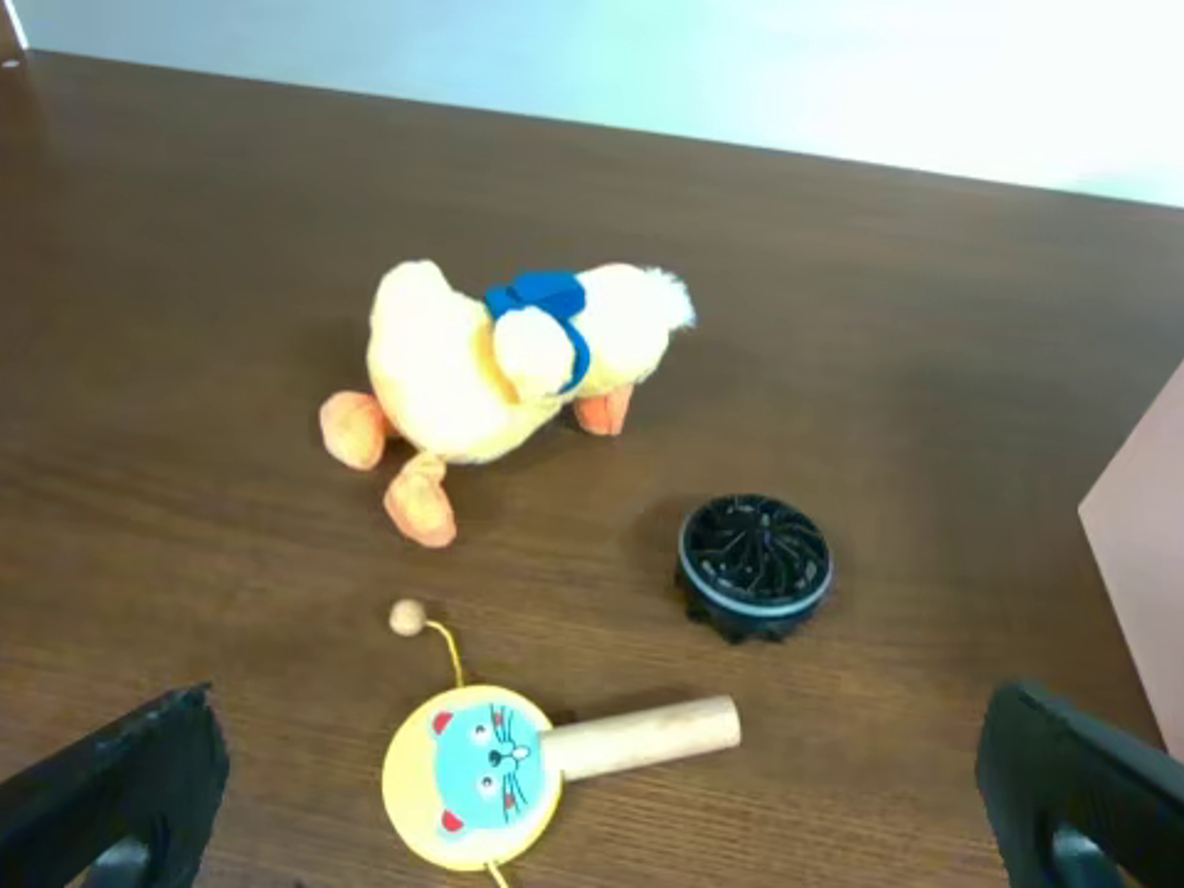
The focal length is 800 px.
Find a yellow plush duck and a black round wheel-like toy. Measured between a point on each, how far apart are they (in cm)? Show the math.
Yellow plush duck: pixel (482, 366), depth ≈ 28.0 cm
Black round wheel-like toy: pixel (756, 568), depth ≈ 26.7 cm
Gap in the image plane ≈ 11.6 cm
Depth gap = 28.0 − 26.7 = 1.3 cm
Total distance = √(gap in the image plane² + depth gap²) = √(11.6² + 1.3²) = 11.7 cm
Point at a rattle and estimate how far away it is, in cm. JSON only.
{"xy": [482, 760], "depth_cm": 22.1}
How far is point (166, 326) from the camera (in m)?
0.37
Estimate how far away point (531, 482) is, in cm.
31.8
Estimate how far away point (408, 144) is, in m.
0.54
